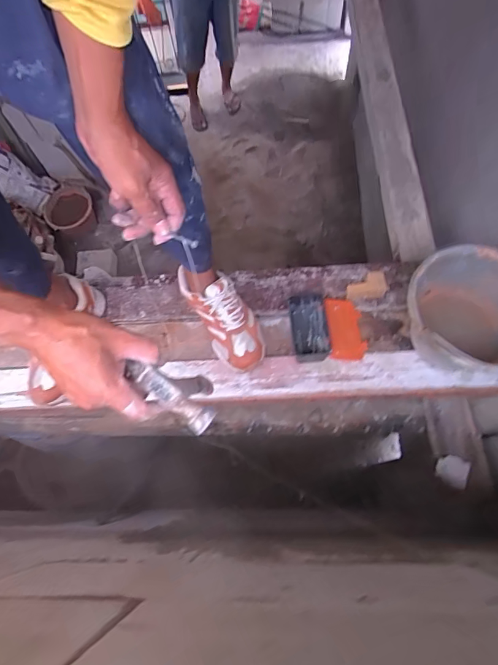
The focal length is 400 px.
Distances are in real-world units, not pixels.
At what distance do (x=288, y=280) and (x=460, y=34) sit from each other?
0.895m

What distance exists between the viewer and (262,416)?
93.3 cm

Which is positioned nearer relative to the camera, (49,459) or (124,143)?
(124,143)

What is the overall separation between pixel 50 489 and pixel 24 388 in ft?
3.870

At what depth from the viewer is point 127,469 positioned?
6.596 ft

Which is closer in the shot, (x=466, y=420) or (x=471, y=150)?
(x=466, y=420)

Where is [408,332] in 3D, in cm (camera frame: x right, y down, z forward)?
(35.5, 0.2, 87.0)

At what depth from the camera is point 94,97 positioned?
1.324ft

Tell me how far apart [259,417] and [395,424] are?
1.058ft

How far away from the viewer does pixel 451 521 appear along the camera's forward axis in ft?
5.177

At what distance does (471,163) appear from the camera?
1051 mm

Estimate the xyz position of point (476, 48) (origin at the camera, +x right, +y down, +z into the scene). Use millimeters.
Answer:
(611, -758, 1078)

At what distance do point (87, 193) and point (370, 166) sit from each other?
1.735 meters

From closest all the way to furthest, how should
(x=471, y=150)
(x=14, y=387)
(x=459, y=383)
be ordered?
(x=459, y=383) → (x=14, y=387) → (x=471, y=150)

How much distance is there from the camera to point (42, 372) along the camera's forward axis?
829 mm

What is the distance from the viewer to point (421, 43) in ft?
4.384

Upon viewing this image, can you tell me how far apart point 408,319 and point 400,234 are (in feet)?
1.008

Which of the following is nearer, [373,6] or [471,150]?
[471,150]

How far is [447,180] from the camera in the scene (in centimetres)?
116.6

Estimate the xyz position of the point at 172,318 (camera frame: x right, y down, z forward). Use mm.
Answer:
(-184, -30, 959)

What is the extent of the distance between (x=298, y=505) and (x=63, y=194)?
7.332ft

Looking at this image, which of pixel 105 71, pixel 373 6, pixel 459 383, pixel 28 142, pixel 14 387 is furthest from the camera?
pixel 28 142

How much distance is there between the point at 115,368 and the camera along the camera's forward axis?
38.0 cm
